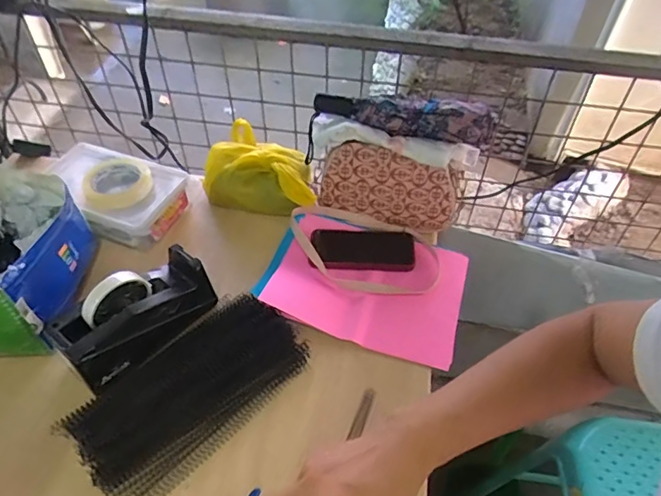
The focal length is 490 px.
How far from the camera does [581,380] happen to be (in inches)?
15.86

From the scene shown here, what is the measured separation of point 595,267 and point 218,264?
2.302 ft

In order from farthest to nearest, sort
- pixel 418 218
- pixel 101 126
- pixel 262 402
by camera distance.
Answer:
pixel 101 126 → pixel 418 218 → pixel 262 402

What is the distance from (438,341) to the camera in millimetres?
703

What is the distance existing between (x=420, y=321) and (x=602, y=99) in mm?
462

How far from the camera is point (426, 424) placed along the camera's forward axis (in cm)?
36.6

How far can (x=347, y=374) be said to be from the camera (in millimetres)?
659

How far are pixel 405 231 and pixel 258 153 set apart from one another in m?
0.282

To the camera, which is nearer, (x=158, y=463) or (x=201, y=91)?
(x=158, y=463)

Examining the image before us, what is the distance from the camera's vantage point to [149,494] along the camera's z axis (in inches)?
21.61

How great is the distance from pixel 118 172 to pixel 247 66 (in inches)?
11.83

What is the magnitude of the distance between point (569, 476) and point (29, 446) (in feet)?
2.736

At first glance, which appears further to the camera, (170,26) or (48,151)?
(48,151)

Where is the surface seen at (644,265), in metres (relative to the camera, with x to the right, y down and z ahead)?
(0.609, 0.034, 0.957)

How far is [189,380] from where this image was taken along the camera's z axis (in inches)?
24.86

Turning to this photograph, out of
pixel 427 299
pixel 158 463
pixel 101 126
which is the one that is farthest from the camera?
pixel 101 126

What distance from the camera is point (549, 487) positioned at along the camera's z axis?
56.46 inches

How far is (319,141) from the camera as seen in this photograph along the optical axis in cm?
77.7

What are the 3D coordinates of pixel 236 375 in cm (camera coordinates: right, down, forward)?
(-12.3, 16.8, 64.6)

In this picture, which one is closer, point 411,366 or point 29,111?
point 411,366

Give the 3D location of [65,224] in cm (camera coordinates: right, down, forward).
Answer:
(-36.5, -3.2, 67.8)

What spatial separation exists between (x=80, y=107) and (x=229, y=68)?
327 millimetres

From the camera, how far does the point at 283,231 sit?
2.685 feet
